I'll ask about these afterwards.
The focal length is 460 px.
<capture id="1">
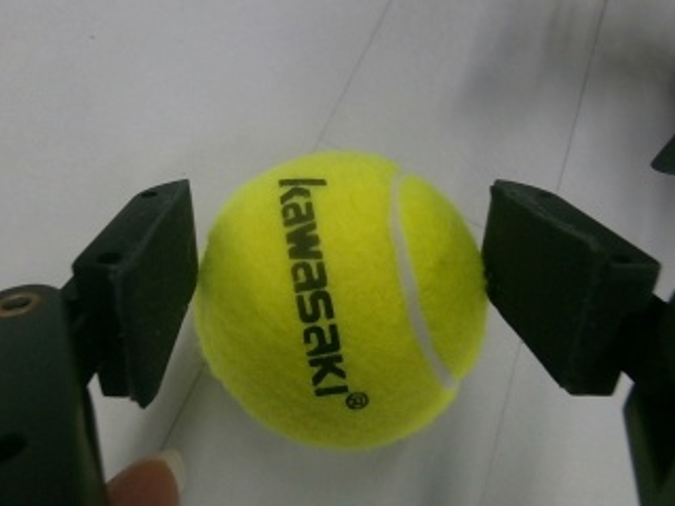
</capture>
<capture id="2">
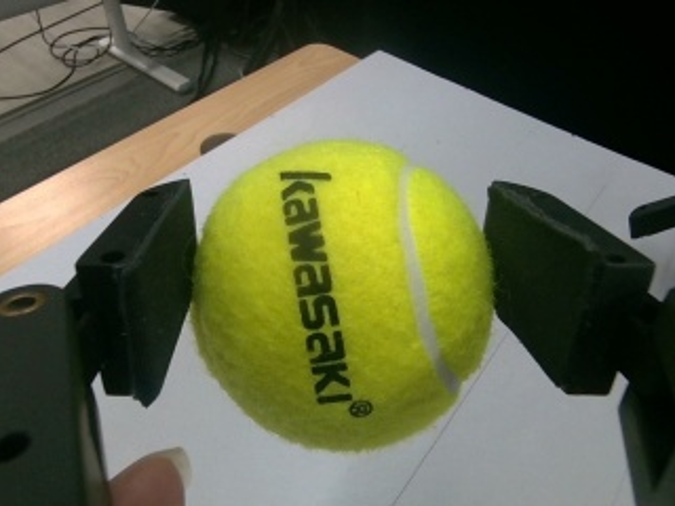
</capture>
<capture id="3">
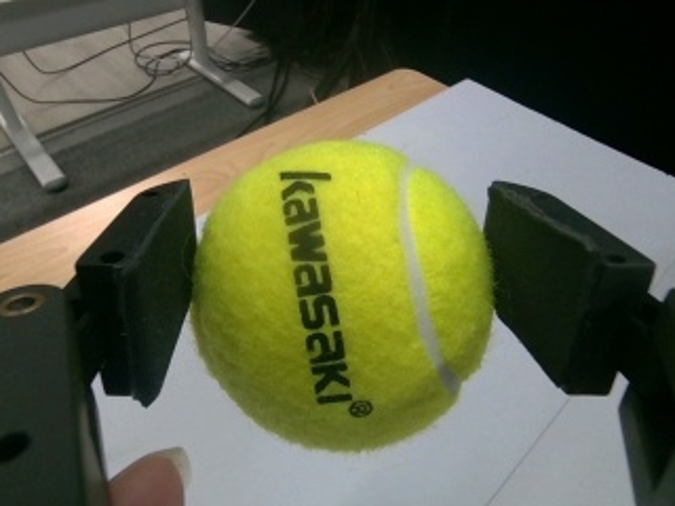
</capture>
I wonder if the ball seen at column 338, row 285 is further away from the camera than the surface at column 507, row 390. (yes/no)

no

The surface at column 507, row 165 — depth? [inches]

19.2

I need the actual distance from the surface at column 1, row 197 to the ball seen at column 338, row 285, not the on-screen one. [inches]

67.0

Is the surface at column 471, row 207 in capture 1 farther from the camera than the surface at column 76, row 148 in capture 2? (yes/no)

no

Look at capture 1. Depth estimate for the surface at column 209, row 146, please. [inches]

5.7

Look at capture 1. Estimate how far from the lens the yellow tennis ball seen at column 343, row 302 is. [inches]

3.2

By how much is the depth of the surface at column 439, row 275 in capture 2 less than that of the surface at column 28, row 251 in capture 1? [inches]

1.9

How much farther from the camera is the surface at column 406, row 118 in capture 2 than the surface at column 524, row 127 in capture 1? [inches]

11.8

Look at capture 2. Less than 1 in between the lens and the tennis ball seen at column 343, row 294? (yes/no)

no

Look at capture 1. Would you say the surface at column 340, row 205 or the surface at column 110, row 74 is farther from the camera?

surface at column 110, row 74

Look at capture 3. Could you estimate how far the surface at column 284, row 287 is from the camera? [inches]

2.7

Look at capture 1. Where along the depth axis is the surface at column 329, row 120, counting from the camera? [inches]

6.4

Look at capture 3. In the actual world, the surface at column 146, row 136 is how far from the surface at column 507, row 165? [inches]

59.9

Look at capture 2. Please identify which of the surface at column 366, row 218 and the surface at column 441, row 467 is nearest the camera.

surface at column 366, row 218

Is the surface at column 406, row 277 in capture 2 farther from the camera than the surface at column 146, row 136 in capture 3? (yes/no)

no

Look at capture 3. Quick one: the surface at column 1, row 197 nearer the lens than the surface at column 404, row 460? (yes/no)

no

